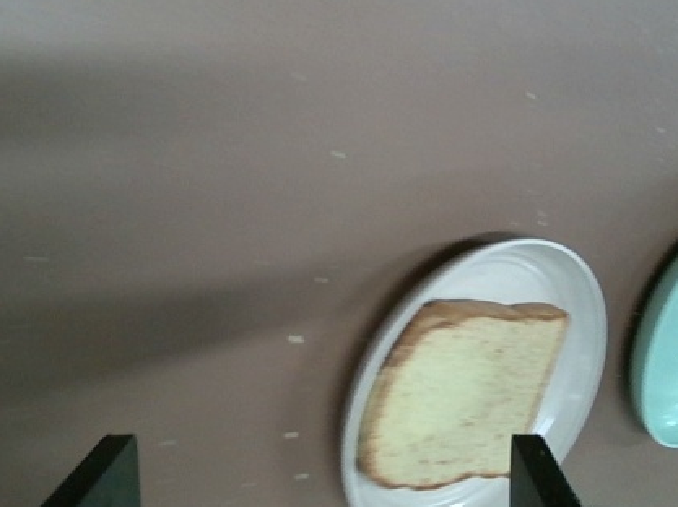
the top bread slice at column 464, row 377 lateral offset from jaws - 0.066 m right
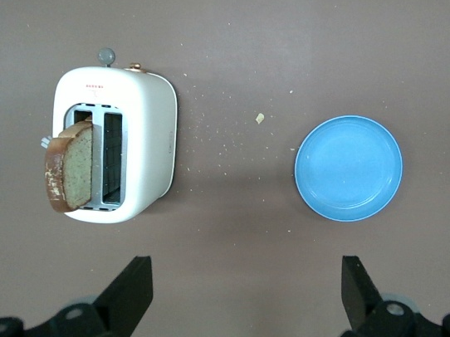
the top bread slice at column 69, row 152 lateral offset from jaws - 0.232 m left
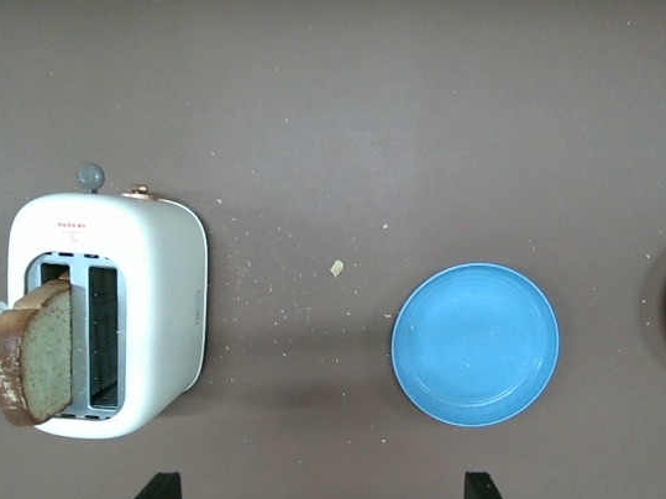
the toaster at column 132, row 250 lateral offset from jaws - 0.181 m left
